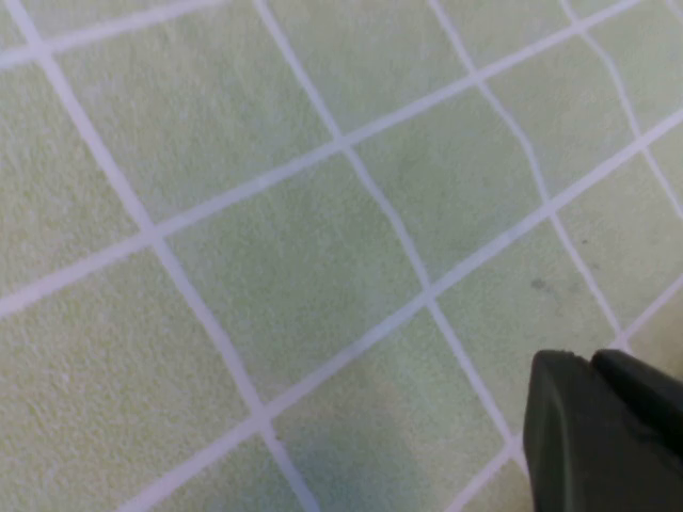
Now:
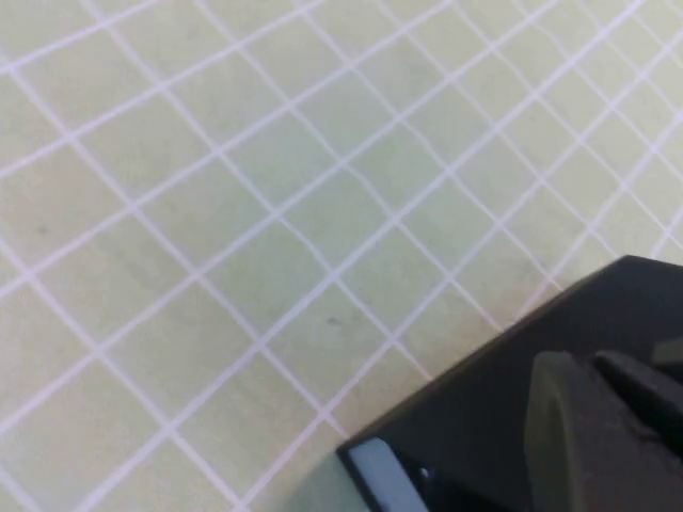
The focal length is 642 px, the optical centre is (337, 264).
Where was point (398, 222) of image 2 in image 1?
[652, 149]
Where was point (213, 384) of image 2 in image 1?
[338, 351]
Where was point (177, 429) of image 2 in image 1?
[261, 422]
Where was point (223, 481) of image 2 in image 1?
out of view
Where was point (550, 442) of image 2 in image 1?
on the gripper
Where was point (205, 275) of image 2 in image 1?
[359, 147]
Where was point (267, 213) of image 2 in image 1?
[473, 70]
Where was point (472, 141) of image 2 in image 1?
out of view
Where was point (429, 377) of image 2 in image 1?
hidden
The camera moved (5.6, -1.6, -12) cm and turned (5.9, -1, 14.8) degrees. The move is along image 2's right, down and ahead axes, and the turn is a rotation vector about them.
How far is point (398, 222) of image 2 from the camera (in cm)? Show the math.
Same point in image 1: (652, 149)
Lens distortion: small
Without the rotation = (652, 149) rotated by (-5.9, 1, -14.8) degrees = (629, 138)
Shift in x = 629 − 398 = 231 px
Pixels from centre = 629 − 337 = 292 px
Depth = (focal length × move right − pixels from centre × move ahead) / shift = (642 × 5.6 − 292 × (-12)) / 231 = (3595.2 − (-3504)) / 231 = 7099.2 / 231 = 30.7 cm
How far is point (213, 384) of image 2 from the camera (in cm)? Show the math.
Same point in image 1: (338, 351)
Lens distortion: small
Without the rotation = (338, 351) rotated by (-5.9, 1, -14.8) degrees = (380, 414)
Shift in x = 380 − 213 = 167 px
Pixels from centre = 380 − 337 = 43 px
Depth = (focal length × move right − pixels from centre × move ahead) / shift = (642 × 5.6 − 43 × (-12)) / 167 = (3595.2 − (-516)) / 167 = 4111.2 / 167 = 24.6 cm
